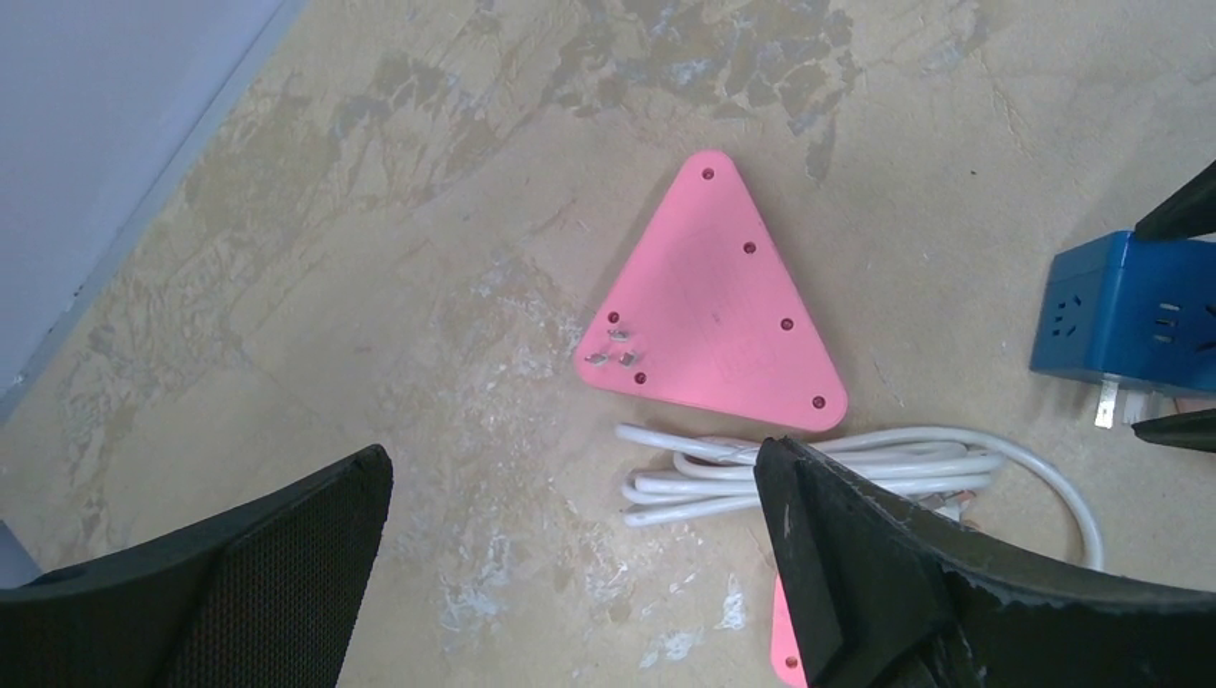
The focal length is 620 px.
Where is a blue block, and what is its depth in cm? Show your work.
Pixel: (1129, 297)
Endpoints: (1122, 384), (1141, 240)
Size in pixels = √((1141 - 1122)² + (384 - 240)²) = 145 px
True size ≈ 5.8 cm
Depth = focal length · true size / size in pixels = 620 · 5.8 / 145 = 24.8 cm
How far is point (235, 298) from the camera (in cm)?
40.5
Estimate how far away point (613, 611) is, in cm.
34.2
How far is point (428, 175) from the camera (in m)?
0.379
